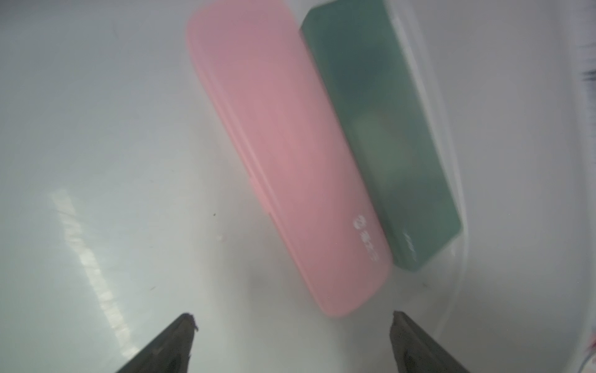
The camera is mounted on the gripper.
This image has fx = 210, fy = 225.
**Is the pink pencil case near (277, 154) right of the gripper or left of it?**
left

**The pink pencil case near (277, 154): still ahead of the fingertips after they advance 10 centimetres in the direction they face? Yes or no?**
no

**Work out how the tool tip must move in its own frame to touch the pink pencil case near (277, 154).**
left: 1.2 centimetres, up: 5.0 centimetres, forward: 6.8 centimetres

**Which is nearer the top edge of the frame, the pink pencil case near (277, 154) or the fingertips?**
the pink pencil case near (277, 154)

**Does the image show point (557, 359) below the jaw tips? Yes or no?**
yes

